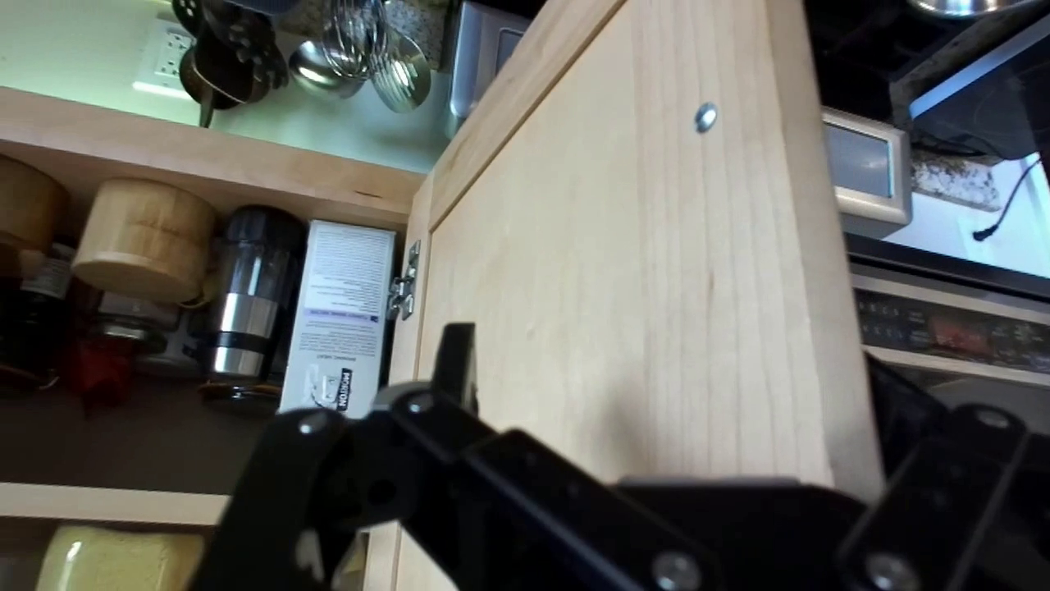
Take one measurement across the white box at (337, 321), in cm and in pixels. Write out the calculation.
Real size ~ 7.1 cm
Endpoints: (295, 315), (384, 328)
Size in the image = sqrt((384 - 295)**2 + (328 - 315)**2) = 90 px
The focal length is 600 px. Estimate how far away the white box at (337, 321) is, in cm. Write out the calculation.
Depth = focal length * real size / size in the image = 600 * 7.1 / 90 = 47.3 cm
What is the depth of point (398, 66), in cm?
73.5
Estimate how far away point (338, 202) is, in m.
0.495
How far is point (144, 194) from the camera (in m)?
0.461
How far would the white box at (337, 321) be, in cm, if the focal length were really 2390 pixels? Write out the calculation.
Depth = focal length * real size / size in the image = 2390 * 7.1 / 90 = 188.5 cm
